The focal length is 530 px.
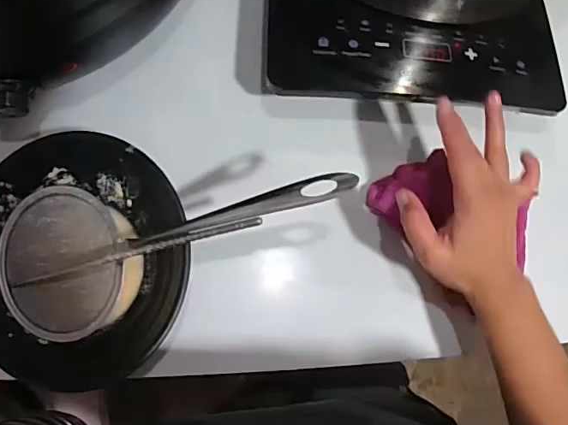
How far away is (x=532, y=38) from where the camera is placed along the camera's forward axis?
0.442 metres

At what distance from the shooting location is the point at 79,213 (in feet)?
1.329

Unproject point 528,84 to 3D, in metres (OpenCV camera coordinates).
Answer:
(0.218, -0.122, 0.432)

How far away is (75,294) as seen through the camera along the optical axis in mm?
402

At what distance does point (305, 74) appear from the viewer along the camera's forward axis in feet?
1.392

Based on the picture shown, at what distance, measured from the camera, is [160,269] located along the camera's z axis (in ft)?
1.298

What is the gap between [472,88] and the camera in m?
0.432

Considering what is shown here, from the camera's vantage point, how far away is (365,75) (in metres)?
0.430

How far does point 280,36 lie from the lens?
0.427 m

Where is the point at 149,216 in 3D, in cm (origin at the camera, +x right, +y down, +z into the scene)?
(-10.7, 0.2, 40.9)

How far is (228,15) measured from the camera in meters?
0.493

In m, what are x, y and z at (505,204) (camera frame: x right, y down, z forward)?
(0.160, -0.008, 0.358)
